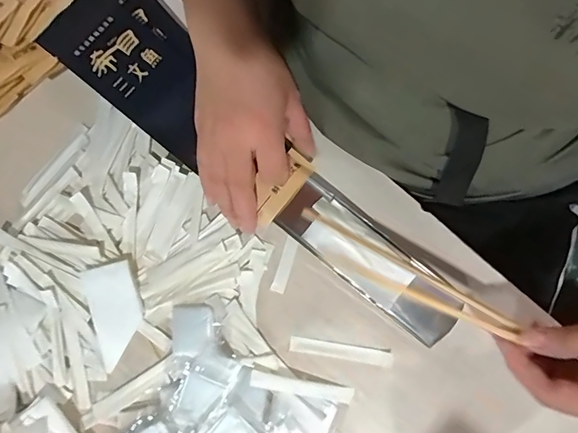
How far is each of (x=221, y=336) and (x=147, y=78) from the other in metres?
0.243

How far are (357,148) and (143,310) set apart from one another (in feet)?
0.817

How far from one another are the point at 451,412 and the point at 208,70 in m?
0.350

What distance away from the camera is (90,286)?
0.381 metres

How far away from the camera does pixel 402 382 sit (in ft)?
1.207

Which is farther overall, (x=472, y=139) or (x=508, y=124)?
(x=472, y=139)

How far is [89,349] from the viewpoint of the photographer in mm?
388

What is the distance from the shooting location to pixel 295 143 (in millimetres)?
368

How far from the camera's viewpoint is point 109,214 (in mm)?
400

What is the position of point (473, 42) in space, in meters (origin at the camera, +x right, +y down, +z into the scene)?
(0.102, -0.096, 0.231)

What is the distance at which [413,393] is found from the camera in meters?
0.366

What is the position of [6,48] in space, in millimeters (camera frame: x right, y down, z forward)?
(-263, -157, 391)

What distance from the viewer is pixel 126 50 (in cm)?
37.9

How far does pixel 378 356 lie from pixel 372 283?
2.71 inches

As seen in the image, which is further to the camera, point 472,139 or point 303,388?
point 303,388

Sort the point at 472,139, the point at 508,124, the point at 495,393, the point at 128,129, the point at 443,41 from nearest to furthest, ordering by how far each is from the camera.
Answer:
1. the point at 443,41
2. the point at 508,124
3. the point at 472,139
4. the point at 495,393
5. the point at 128,129

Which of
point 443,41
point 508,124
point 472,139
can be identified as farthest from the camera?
point 472,139

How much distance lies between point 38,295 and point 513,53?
417 mm

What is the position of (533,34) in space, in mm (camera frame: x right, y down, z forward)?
(120, -89, 206)

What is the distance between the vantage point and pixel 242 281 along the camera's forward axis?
1.269 feet

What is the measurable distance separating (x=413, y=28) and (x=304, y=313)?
0.823 ft

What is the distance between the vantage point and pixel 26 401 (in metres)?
0.381

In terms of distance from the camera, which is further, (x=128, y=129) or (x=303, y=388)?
(x=128, y=129)
